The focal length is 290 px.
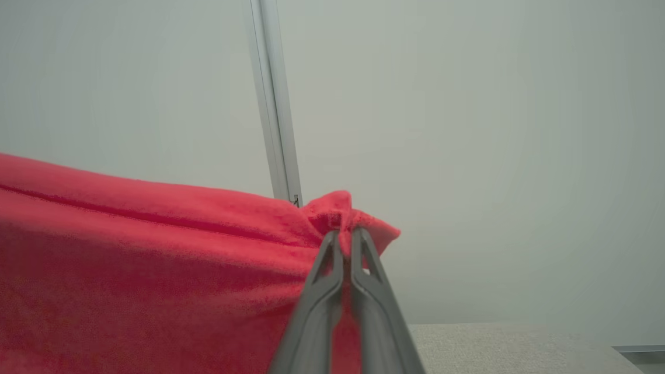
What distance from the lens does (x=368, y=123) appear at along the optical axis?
0.630 meters

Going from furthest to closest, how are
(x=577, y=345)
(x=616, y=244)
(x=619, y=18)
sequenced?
1. (x=616, y=244)
2. (x=619, y=18)
3. (x=577, y=345)

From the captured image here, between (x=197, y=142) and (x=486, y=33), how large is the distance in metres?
0.662

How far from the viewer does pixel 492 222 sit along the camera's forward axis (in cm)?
61.7

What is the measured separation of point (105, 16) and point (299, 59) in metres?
0.472

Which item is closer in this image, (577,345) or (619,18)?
(577,345)

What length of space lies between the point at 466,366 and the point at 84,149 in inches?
37.63

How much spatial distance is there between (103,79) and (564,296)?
1198 mm

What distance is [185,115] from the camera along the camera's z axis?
0.694 meters

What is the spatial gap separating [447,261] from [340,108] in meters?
0.425

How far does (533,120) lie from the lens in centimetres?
57.5

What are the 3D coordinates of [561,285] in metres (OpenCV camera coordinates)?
(0.523, 0.224, 0.611)

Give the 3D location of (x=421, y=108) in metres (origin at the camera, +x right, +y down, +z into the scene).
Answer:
(0.185, -0.164, 0.608)

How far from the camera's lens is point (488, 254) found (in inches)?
24.74

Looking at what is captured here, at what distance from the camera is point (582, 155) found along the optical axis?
568 mm

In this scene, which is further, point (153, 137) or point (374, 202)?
point (153, 137)

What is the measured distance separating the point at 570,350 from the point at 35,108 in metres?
1.225

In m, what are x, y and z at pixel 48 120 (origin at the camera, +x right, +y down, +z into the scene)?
(-0.728, -0.171, 0.747)

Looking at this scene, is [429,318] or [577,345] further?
[429,318]

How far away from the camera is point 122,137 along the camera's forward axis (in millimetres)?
726

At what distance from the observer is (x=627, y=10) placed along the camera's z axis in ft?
1.689

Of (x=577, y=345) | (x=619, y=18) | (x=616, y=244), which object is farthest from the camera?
(x=616, y=244)

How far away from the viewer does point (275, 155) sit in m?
0.680
